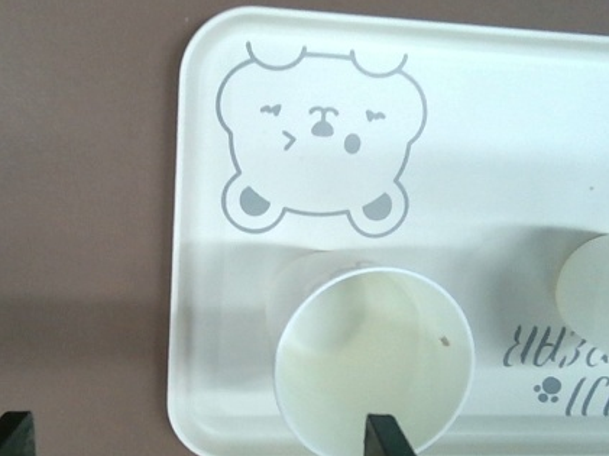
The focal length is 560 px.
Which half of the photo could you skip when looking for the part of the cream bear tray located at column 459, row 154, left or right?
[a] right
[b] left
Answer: b
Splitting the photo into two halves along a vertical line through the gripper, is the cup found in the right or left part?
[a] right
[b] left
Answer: a
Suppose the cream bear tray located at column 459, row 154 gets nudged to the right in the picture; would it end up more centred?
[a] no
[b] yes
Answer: a
